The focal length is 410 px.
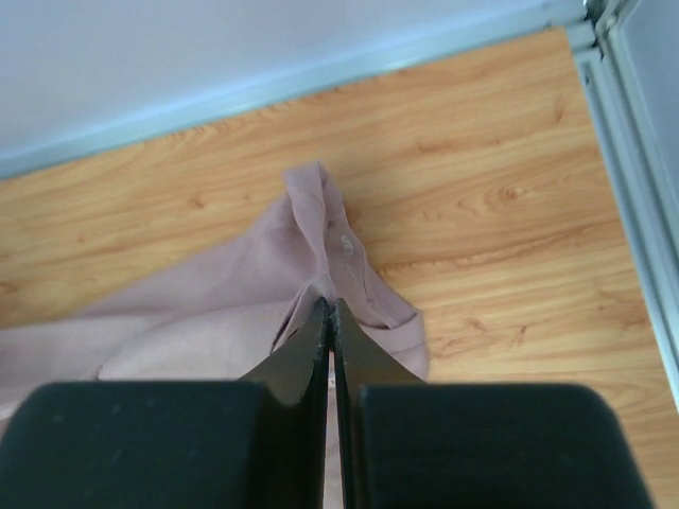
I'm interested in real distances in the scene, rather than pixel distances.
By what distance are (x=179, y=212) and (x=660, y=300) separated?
476mm

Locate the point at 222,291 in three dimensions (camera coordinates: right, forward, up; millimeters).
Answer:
(-114, 417, -39)

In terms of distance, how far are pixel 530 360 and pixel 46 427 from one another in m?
0.39

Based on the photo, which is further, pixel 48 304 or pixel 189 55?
pixel 48 304

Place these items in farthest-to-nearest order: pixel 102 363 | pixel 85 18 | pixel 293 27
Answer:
pixel 102 363 > pixel 293 27 > pixel 85 18

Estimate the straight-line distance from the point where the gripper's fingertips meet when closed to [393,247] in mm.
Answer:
254

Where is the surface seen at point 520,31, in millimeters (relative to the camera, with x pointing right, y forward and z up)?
(186, 406, 222)

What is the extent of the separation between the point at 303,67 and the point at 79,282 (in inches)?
13.69

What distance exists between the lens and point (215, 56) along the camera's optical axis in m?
0.40

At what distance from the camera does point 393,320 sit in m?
0.37

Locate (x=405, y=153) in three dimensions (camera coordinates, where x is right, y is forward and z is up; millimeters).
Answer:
(70, 405, 98)

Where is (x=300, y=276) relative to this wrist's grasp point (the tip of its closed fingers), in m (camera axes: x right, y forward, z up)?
(-0.031, 0.244, -0.002)

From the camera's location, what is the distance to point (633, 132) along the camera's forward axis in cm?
38.4

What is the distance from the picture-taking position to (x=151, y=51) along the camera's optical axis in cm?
37.5

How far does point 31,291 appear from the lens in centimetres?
47.4

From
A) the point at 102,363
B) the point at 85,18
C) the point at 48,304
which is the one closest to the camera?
the point at 85,18

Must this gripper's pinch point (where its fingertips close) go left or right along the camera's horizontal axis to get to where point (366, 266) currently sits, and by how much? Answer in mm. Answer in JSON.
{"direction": "right", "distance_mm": 31}

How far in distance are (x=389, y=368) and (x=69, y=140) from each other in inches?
22.03

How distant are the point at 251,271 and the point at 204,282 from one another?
0.181ft

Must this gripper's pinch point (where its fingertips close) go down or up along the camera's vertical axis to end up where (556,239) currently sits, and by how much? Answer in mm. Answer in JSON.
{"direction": "up", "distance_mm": 32}

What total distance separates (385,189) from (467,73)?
0.14 m

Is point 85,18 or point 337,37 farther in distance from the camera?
point 337,37

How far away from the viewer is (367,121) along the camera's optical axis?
1.368 ft

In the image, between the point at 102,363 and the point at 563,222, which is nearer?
the point at 563,222

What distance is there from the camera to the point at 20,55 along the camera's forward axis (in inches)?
13.91

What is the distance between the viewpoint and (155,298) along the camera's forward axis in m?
0.43

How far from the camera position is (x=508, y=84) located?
393 mm
